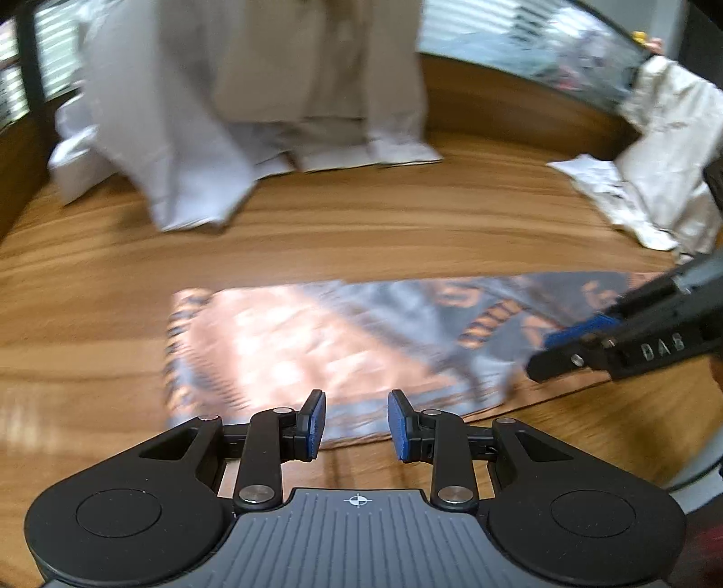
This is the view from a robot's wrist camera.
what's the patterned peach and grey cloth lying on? it's lying on the wooden table.
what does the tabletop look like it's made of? it looks like wood, or something with a wood-grain finish.
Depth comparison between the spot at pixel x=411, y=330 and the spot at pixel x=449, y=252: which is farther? The spot at pixel x=449, y=252, I'd say.
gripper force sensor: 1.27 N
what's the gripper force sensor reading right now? 1.27 N
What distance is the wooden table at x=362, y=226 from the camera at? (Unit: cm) 32.2 cm or so.
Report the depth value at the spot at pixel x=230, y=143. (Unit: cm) I'd estimate 32.5 cm.
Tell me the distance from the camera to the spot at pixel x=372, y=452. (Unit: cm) It's roughly 19.4 cm from the lens.
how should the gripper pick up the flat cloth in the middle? pinch it gently by an edge or corner and lift slowly so it doesn't bunch up or drag.
